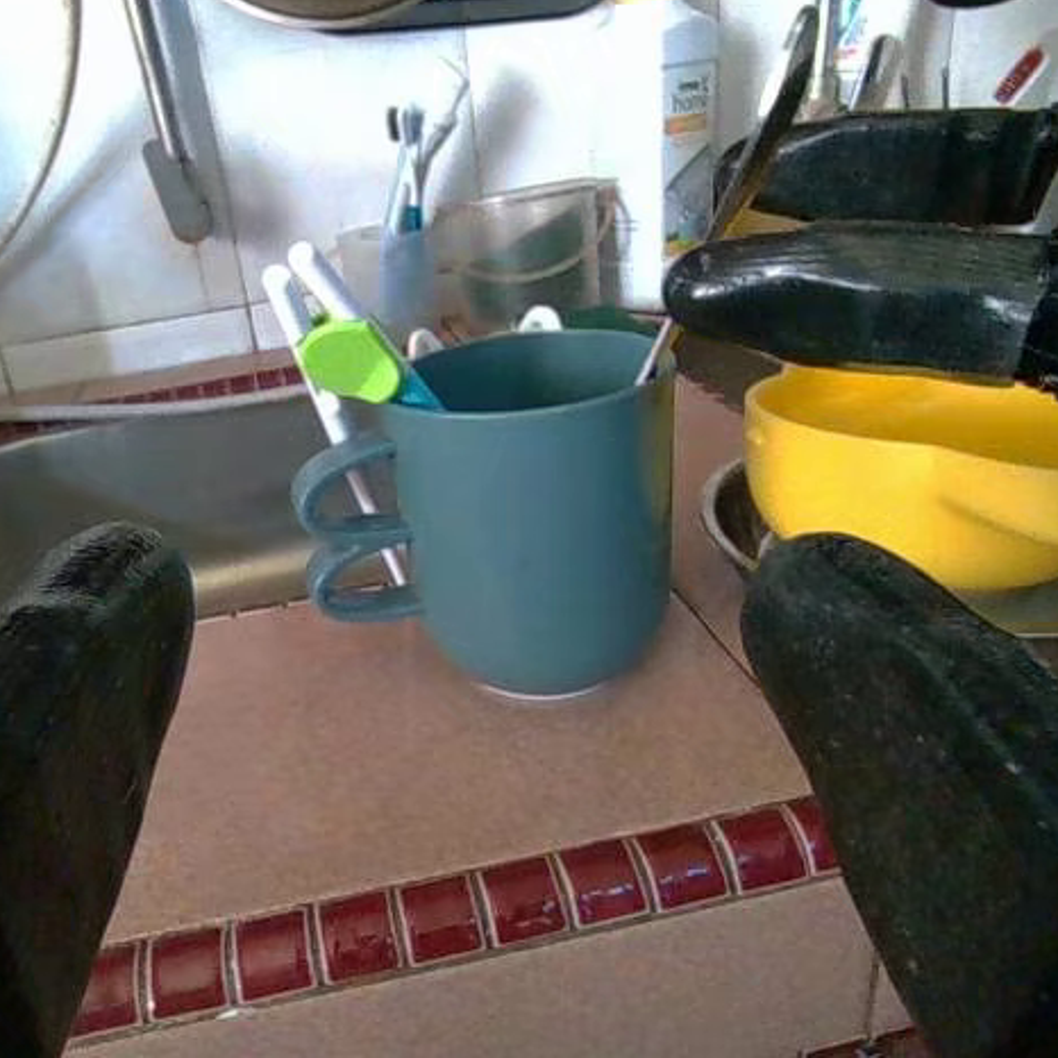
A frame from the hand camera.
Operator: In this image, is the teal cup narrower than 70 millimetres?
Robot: no
